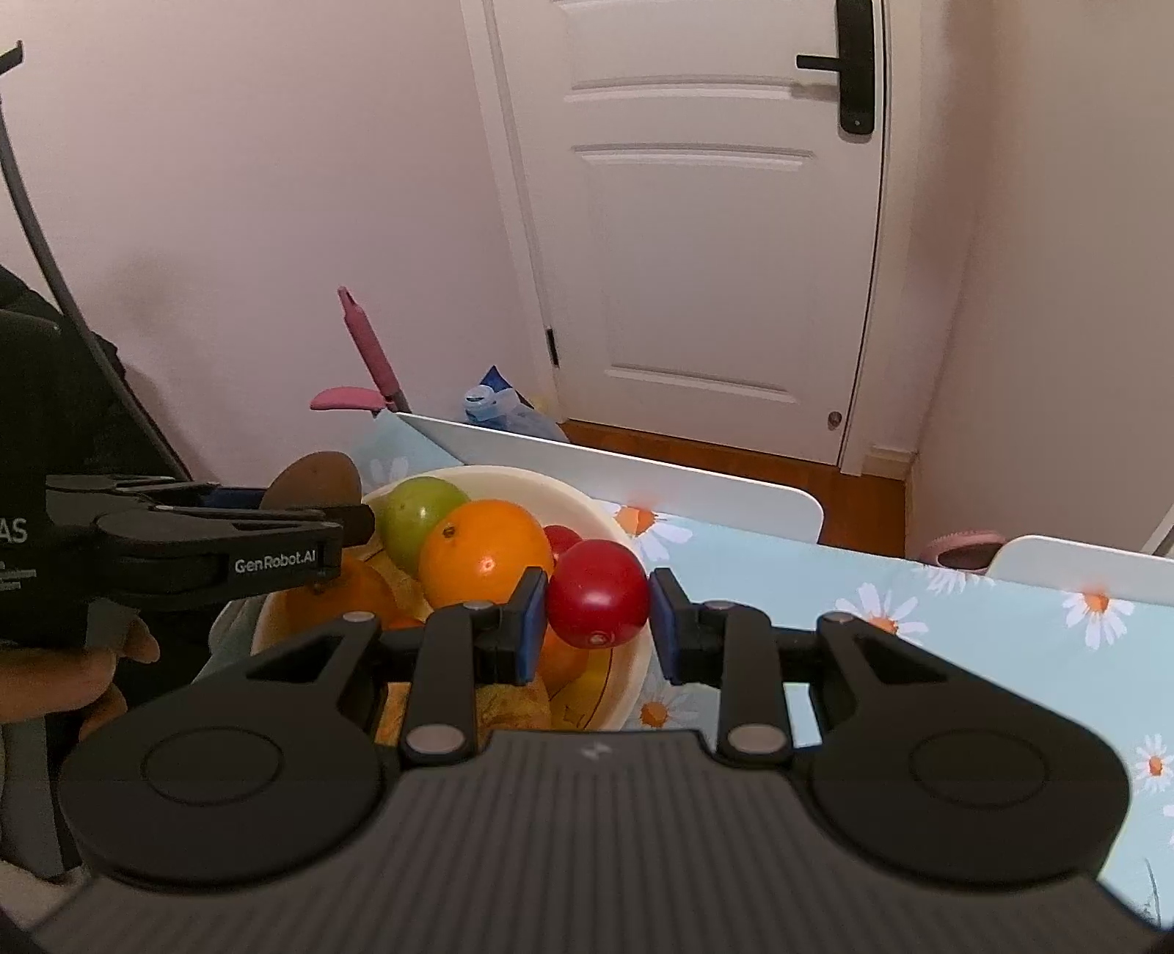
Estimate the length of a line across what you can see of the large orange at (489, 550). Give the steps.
Actual size ≈ 5.6 cm
Edge pixels: (419, 557), (549, 546)
Size in the image = √((549 − 419)² + (557 − 546)²) = 130 px
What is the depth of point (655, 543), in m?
0.29
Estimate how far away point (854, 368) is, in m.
1.11
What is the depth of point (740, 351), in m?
1.20
